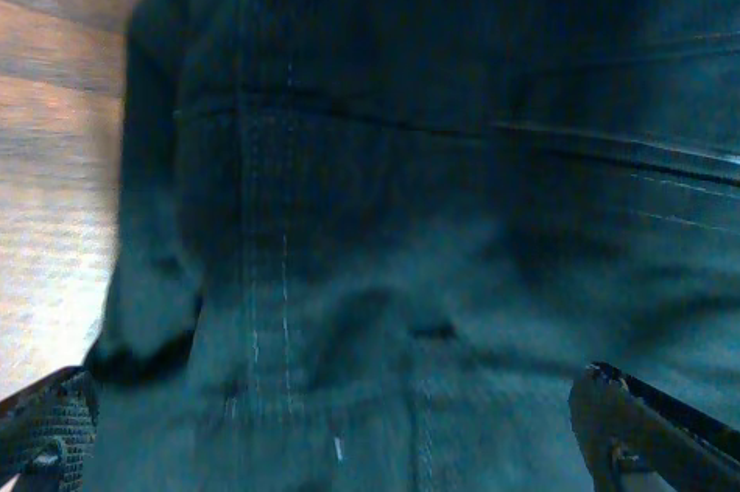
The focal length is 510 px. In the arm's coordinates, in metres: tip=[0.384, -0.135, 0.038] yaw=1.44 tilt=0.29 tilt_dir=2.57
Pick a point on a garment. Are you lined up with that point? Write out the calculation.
Garment: at (475, 159)
Where the gripper would land: (312, 303)
Offset right in the picture ≈ 0.045 m
Offset up in the picture ≈ 0.039 m
Picture right, in the arm's axes = (cos(yaw), sin(yaw)) = (cos(1.44), sin(1.44)) = (0.130, 0.991)
Picture up, in the arm's axes = (-sin(yaw), cos(yaw)) = (-0.991, 0.130)
Move = offset right × picture right + offset up × picture up = 0.045 × (0.130, 0.991) + 0.039 × (-0.991, 0.130) = (-0.033, 0.050) m
Goal = tip + move = (0.384, -0.135) + (-0.033, 0.050) = (0.351, -0.085) m
Distance to move = √((-0.033)² + 0.050²) = 0.060 m
Lined up (within 0.02 m)? 0.060 ≥ 0.02, so no
